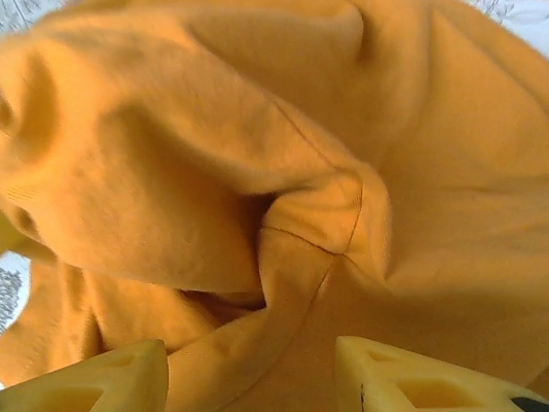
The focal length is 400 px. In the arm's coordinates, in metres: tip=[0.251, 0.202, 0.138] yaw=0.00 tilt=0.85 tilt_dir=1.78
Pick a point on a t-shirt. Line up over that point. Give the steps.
T-shirt: at (223, 132)
Where the gripper would land: (276, 359)
Error right in the picture ≈ -0.001 m
Error up in the picture ≈ 0.047 m
Picture right, in the arm's axes = (cos(yaw), sin(yaw)) = (cos(0.00), sin(0.00)) = (1.000, 0.000)
Picture up, in the arm's axes = (-sin(yaw), cos(yaw)) = (0.000, 1.000)
Move = error right × picture right + error up × picture up = -0.001 × (1.000, 0.000) + 0.047 × (0.000, 1.000) = (-0.001, 0.047) m
New position = tip + move = (0.251, 0.202) + (-0.001, 0.047) = (0.250, 0.249) m
Distance to move = √((-0.001)² + 0.047²) = 0.047 m
Already lined up (within 0.02 m)? 0.047 ≥ 0.02, so no
